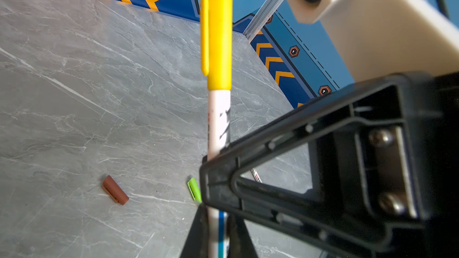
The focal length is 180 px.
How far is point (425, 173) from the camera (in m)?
0.058
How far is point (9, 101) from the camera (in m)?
0.244
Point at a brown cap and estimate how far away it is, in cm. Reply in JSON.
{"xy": [109, 185], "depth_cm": 24.7}
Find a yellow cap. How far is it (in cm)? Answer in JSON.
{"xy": [216, 0], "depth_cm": 7.8}
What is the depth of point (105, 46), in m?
0.380
